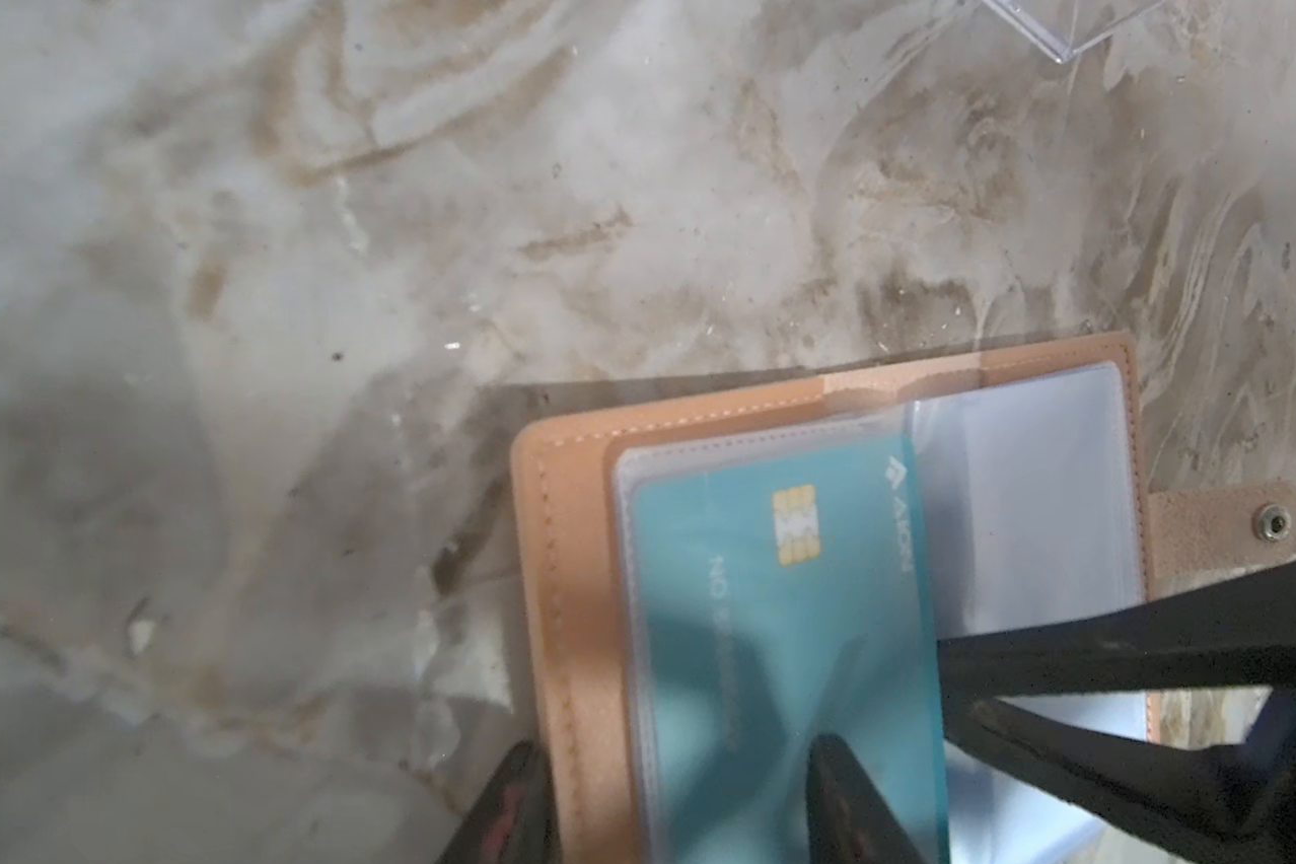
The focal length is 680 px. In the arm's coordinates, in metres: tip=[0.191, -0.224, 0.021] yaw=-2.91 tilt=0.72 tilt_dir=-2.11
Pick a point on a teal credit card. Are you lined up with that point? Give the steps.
Teal credit card: at (728, 599)
Going straight down, the gripper lands at: (660, 783)
Error right in the image ≈ 0.011 m
Error up in the image ≈ 0.023 m
Image right, in the arm's axes = (cos(yaw), sin(yaw)) = (cos(-2.91), sin(-2.91)) = (-0.973, -0.230)
Image up, in the arm's axes = (-sin(yaw), cos(yaw)) = (0.230, -0.973)
Move = error right × image right + error up × image up = 0.011 × (-0.973, -0.230) + 0.023 × (0.230, -0.973) = (-0.005, -0.025) m
Goal = tip + move = (0.191, -0.224) + (-0.005, -0.025) = (0.186, -0.249) m
Length of the move = √((-0.005)² + (-0.025)²) = 0.025 m
Lined up (within 0.02 m)? 0.025 ≥ 0.02, so no
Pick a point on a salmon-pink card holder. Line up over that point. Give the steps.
Salmon-pink card holder: at (569, 599)
Going straight down, the gripper lands at: (660, 783)
Error right in the image ≈ -0.012 m
Error up in the image ≈ 0.026 m
Image right, in the arm's axes = (cos(yaw), sin(yaw)) = (cos(-2.91), sin(-2.91)) = (-0.973, -0.230)
Image up, in the arm's axes = (-sin(yaw), cos(yaw)) = (0.230, -0.973)
Move = error right × image right + error up × image up = -0.012 × (-0.973, -0.230) + 0.026 × (0.230, -0.973) = (0.018, -0.023) m
Goal = tip + move = (0.191, -0.224) + (0.018, -0.023) = (0.209, -0.247) m
Length of the move = √(0.018² + (-0.023)²) = 0.029 m
Lined up already (within 0.02 m)? 0.029 ≥ 0.02, so no
